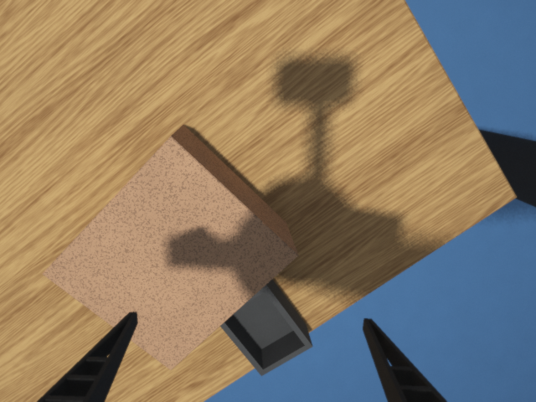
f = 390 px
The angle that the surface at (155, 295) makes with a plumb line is 90°.
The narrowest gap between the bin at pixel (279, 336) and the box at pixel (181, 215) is 6 millimetres.
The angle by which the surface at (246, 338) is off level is 89°.
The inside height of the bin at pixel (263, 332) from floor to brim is 29 millimetres.
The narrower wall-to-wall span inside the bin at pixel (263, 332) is 48 millimetres.
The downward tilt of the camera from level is 72°.
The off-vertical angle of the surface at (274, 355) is 0°.
